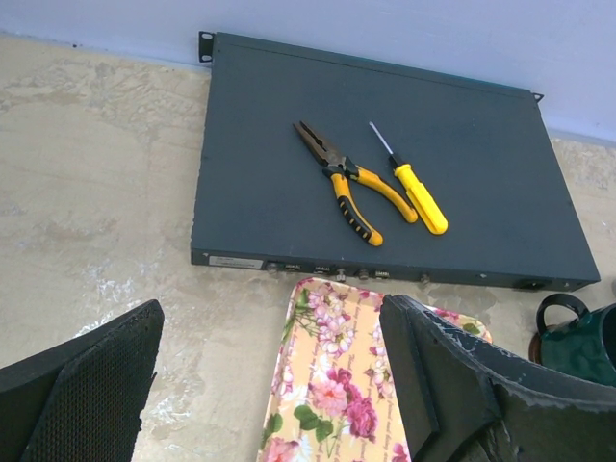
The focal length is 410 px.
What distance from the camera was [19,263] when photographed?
1.193 ft

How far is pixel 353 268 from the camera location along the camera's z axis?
40.6 centimetres

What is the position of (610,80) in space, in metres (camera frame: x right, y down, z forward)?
(0.417, -0.208, 0.574)

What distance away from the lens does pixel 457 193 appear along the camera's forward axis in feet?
1.523

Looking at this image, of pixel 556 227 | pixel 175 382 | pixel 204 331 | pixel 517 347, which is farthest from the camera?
pixel 556 227

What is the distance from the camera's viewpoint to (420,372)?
0.354ft

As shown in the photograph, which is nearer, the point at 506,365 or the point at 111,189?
the point at 506,365

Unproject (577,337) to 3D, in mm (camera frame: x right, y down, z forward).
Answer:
(252, 100, 388)

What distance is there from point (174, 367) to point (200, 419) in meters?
0.049

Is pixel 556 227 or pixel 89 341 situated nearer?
pixel 89 341

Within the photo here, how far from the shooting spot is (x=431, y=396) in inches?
3.91

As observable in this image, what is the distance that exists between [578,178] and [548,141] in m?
0.097

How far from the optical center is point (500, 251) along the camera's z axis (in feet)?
1.450

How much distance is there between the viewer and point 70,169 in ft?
1.368

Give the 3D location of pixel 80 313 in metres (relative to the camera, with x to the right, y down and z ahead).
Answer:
(-0.200, 0.072, 0.357)

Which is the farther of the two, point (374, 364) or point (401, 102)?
point (401, 102)

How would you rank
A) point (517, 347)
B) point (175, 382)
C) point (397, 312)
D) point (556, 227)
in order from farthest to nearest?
point (556, 227), point (517, 347), point (175, 382), point (397, 312)

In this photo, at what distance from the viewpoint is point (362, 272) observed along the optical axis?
0.413m

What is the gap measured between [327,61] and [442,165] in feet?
0.628

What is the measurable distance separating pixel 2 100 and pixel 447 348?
0.523 meters

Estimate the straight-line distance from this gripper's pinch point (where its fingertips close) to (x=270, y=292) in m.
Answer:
0.264

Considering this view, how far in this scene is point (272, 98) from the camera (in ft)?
1.529

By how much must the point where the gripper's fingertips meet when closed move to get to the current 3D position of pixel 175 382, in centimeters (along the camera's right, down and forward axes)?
(-10.3, 10.4, 20.3)

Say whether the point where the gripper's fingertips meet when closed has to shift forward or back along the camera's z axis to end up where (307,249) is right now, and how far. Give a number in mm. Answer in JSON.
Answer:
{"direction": "forward", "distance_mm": 240}

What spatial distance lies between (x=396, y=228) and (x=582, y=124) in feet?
1.416

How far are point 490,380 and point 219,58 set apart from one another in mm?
483

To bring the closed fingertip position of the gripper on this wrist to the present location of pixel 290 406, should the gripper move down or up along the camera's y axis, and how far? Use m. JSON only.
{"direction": "down", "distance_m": 0.128}
